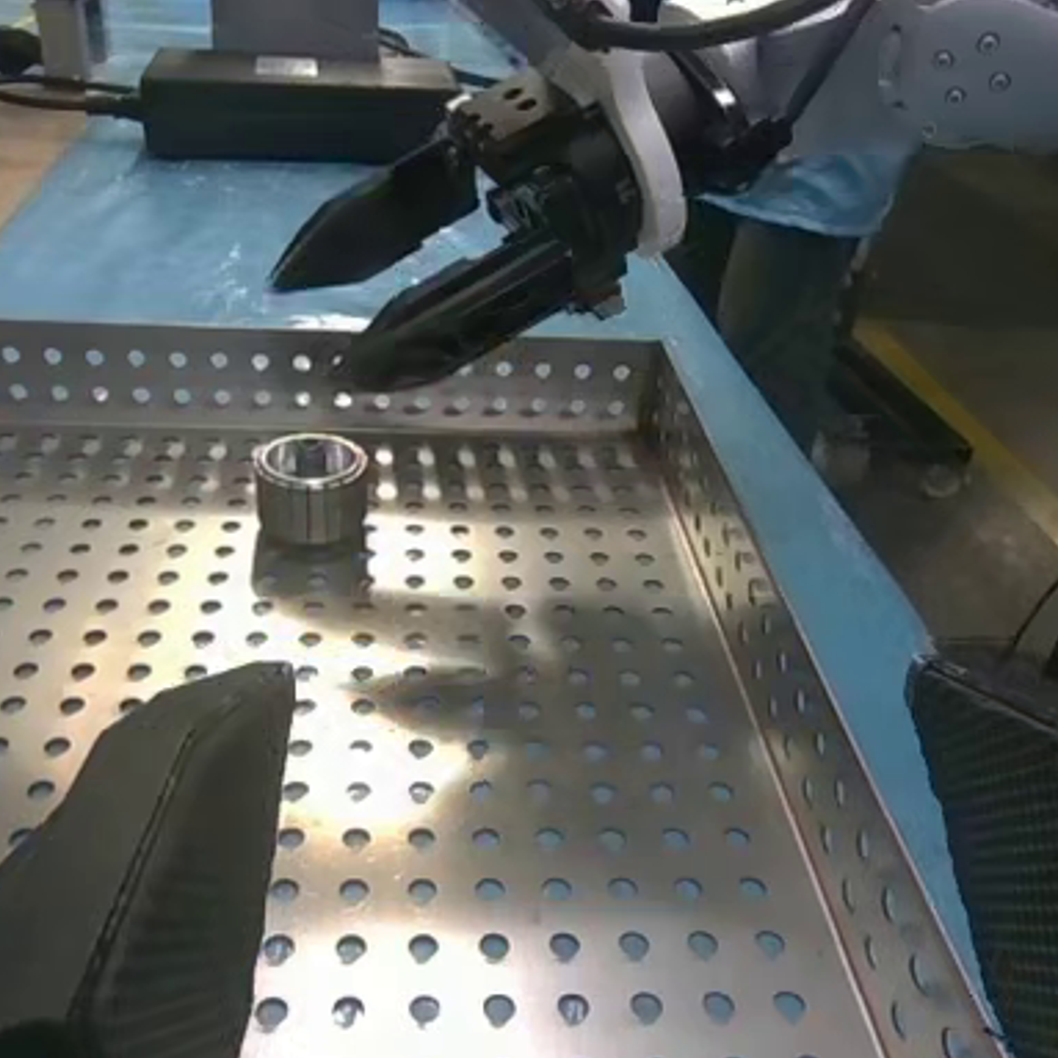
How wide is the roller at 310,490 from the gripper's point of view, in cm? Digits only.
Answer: 3.3
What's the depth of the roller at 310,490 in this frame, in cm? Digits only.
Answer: 32.5
